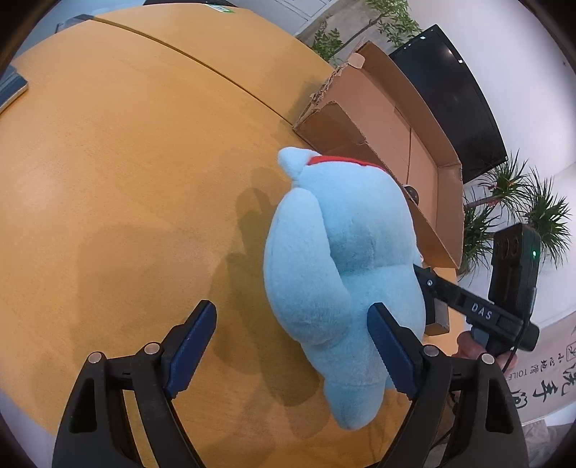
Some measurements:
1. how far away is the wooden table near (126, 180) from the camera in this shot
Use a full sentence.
From where the picture was taken, the wooden table near (126, 180) is about 0.120 meters away.
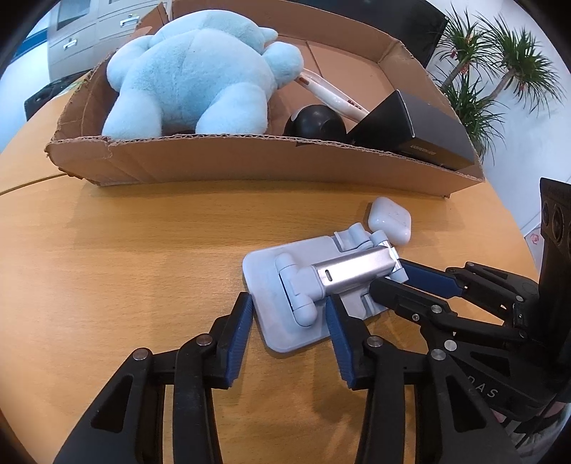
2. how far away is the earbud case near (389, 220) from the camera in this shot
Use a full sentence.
From where the picture was taken, the earbud case near (389, 220) is about 0.170 meters away.
